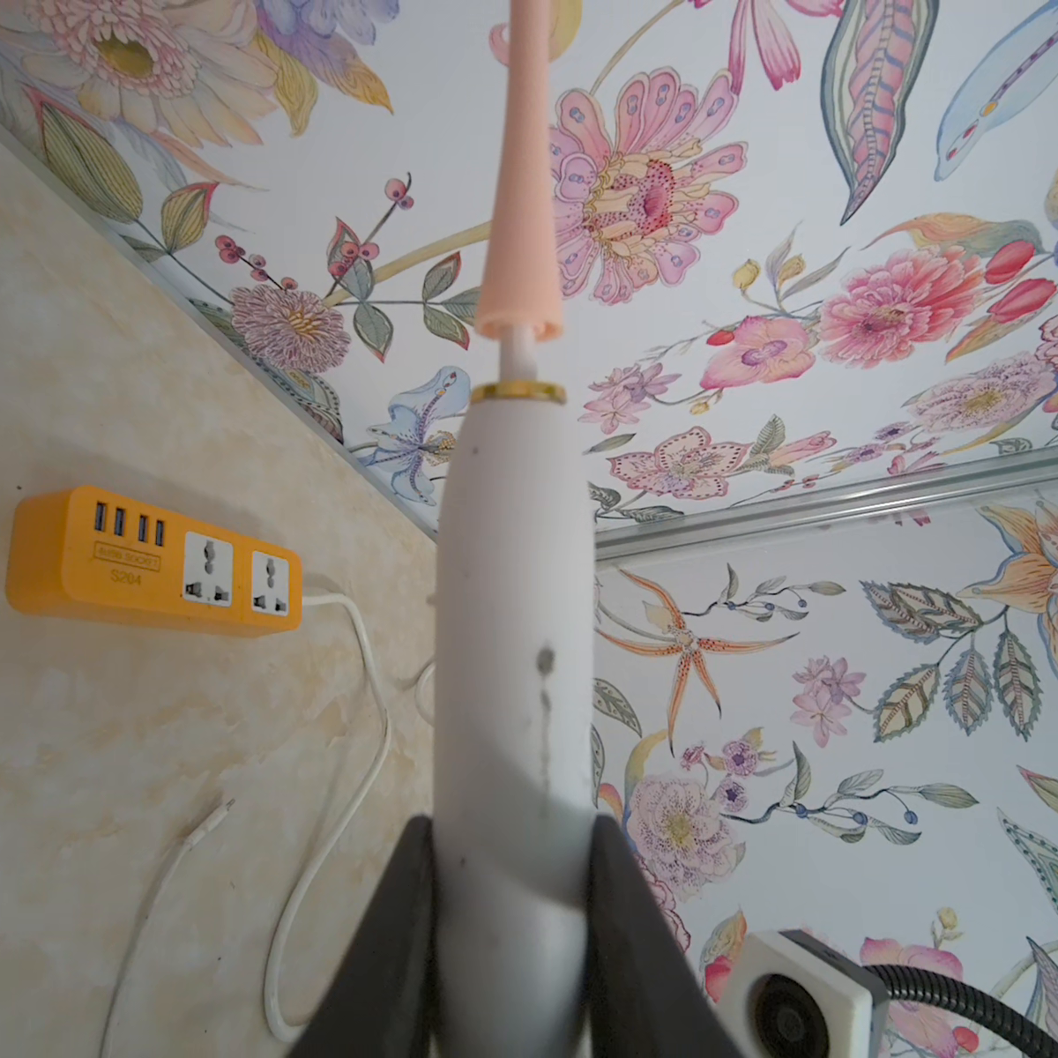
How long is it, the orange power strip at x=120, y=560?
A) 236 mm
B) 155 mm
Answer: B
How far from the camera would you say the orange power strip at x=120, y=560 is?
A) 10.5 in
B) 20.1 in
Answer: A
